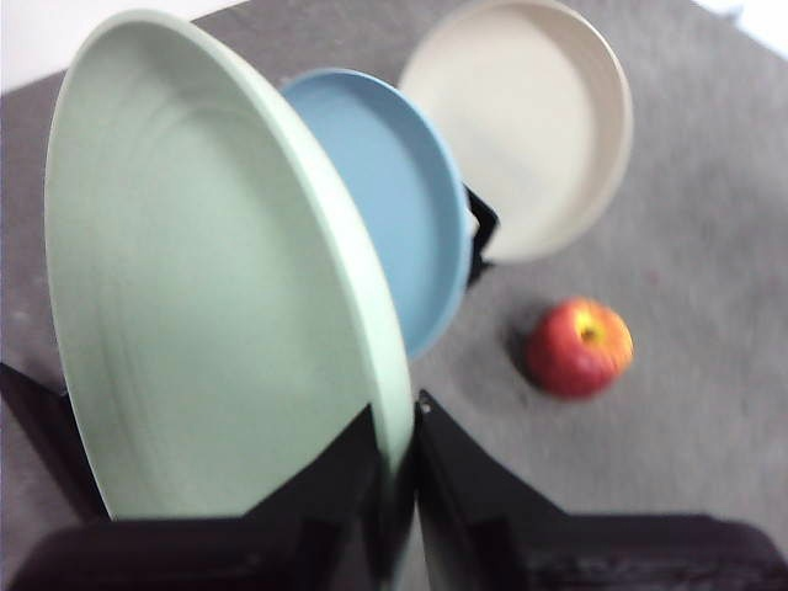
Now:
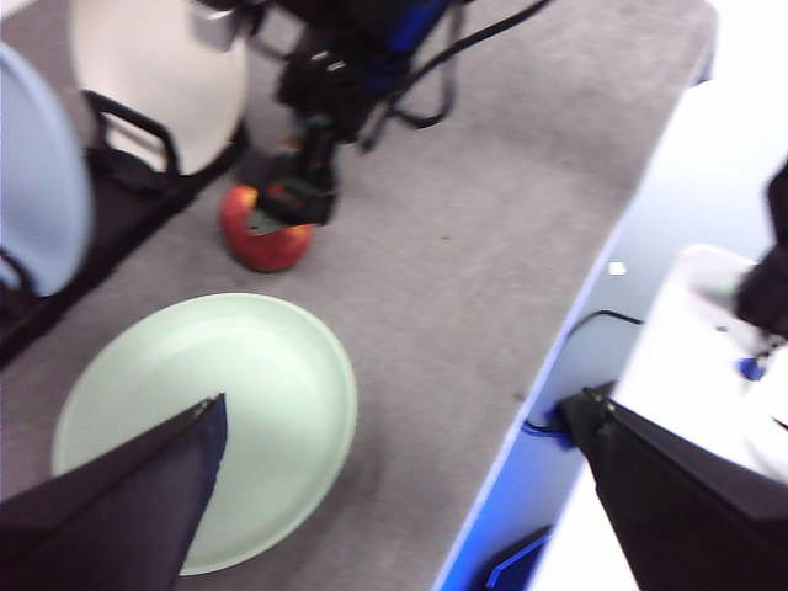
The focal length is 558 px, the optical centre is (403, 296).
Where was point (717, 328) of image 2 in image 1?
out of view
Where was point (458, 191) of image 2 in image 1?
[756, 359]
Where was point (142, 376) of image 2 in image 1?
hidden
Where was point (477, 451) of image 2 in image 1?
out of view
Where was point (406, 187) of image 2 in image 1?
[700, 337]
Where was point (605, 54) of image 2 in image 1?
out of view
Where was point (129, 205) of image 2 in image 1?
hidden
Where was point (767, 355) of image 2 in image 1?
out of view
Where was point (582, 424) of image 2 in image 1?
on the gripper
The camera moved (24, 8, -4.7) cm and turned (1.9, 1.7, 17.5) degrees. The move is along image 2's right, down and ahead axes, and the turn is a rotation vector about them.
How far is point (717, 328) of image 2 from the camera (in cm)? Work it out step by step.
Match in image 1: out of view, so can't triangulate
Depth ≈ 44.3 cm
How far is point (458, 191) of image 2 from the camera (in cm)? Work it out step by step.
Match in image 1: (756, 359)
Lens distortion: small
Without the rotation = (756, 359) rotated by (-1.9, -1.7, -17.5) degrees = (739, 271)
Disparity in x = 739 - 458 = 281 px
Pixels from centre = 739 - 403 = 336 px
Depth = (focal length × move right - pixels from centre × move ahead) / disparity = (558 × 24 - 336 × (-4.7)) / 281 = (13392 - (-1579.2)) / 281 = 14971.2 / 281 = 53.3 cm
